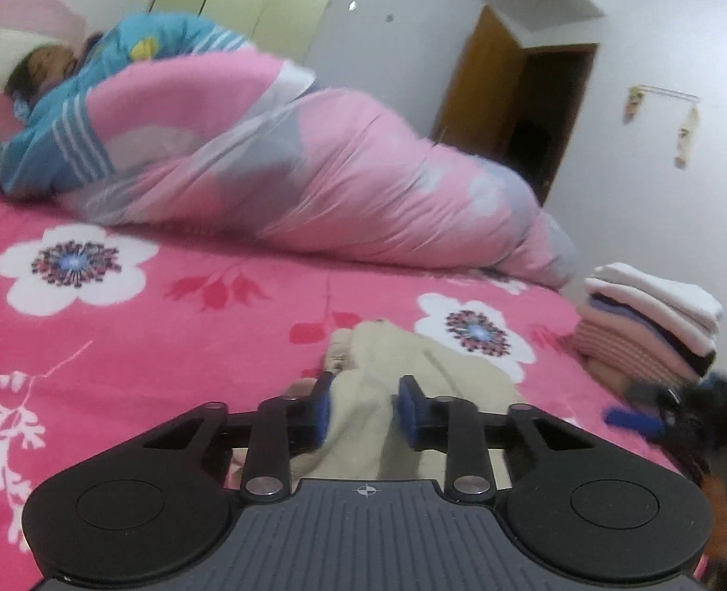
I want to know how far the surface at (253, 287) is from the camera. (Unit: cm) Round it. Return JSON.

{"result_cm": 45}

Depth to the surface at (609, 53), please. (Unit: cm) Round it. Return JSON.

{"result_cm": 136}

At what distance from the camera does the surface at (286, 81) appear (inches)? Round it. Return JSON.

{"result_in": 19}

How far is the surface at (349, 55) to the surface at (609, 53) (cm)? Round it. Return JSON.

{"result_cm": 168}

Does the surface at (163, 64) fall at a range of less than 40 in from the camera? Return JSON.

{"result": true}

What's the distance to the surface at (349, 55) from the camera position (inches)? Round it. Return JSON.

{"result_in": 75}

